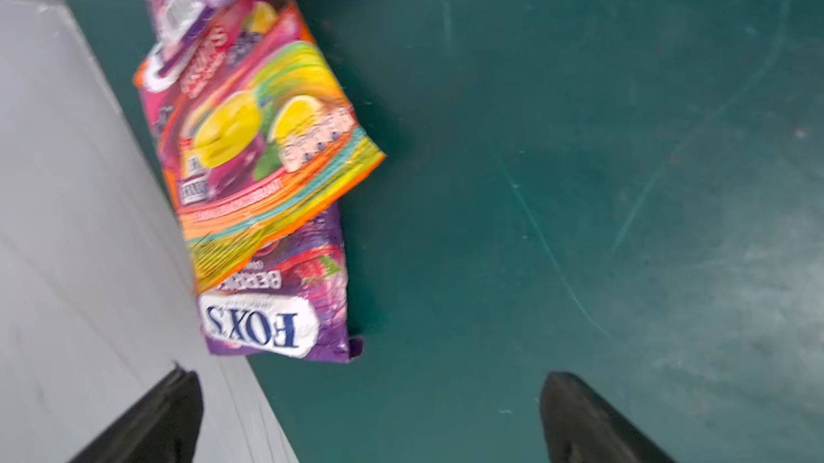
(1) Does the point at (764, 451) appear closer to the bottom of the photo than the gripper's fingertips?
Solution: yes
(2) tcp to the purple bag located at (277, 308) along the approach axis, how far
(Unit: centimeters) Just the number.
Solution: 10.5
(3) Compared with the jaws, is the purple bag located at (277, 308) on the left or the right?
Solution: left
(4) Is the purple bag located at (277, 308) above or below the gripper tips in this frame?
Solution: above
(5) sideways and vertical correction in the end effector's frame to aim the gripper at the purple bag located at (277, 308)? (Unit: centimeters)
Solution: 5.5 to the left, 7.7 down
